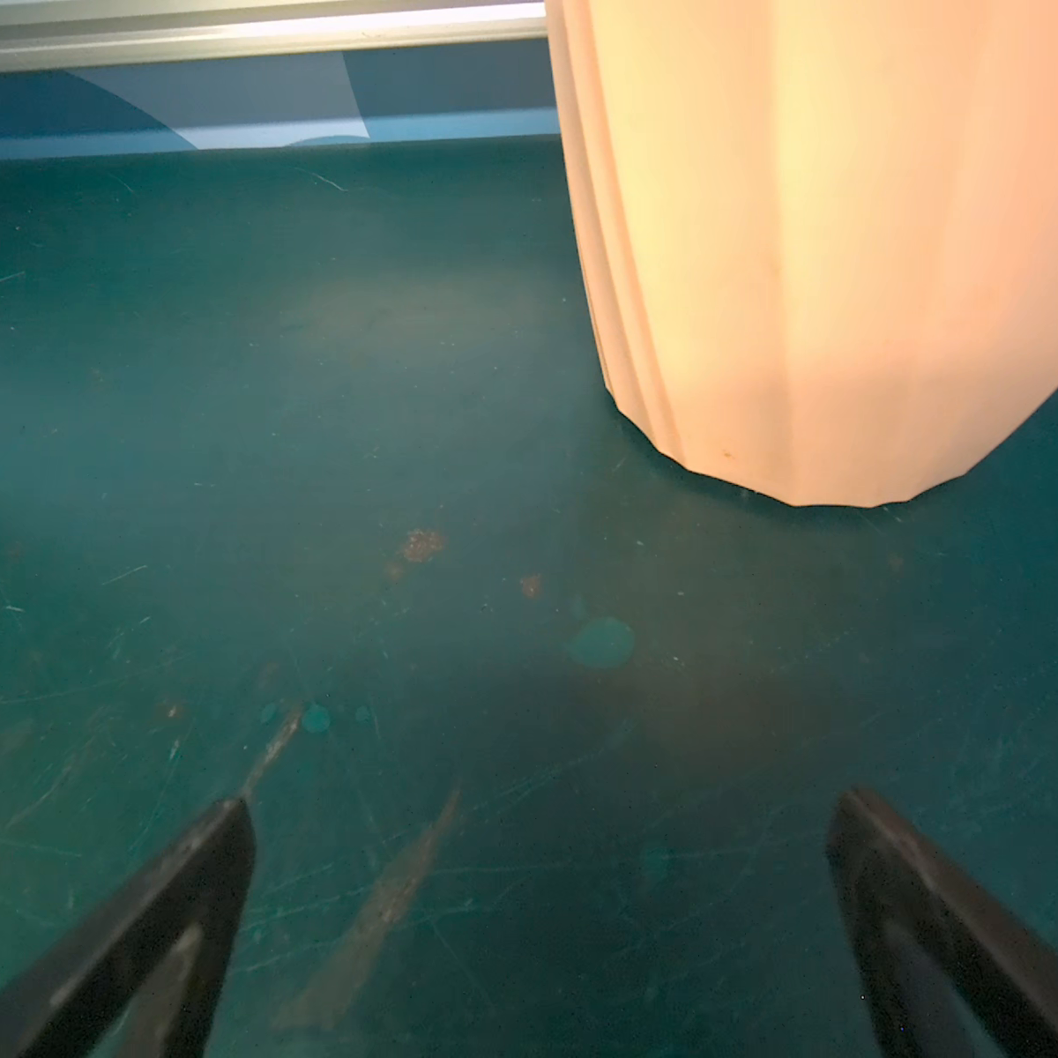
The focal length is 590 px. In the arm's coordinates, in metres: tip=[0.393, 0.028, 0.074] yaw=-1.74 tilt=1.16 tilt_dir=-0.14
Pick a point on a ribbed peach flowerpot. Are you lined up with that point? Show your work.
Ribbed peach flowerpot: at (910, 230)
Going straight down, the gripper lands at: (530, 889)
Offset right in the image ~ 0.078 m
Offset up in the image ~ 0.085 m
Image right, in the arm's axes = (cos(yaw), sin(yaw)) = (cos(-1.74), sin(-1.74)) = (-0.168, -0.986)
Image up, in the arm's axes = (-sin(yaw), cos(yaw)) = (0.986, -0.168)
Move = offset right * image right + offset up * image up = 0.078 * (-0.168, -0.986) + 0.085 * (0.986, -0.168) = (0.071, -0.091) m
Goal = tip + move = (0.393, 0.028) + (0.071, -0.091) = (0.464, -0.063) m
Distance to move = sqrt(0.071**2 + (-0.091)**2) = 0.115 m
Lined up (within 0.02 m)? 0.115 >= 0.02, so no
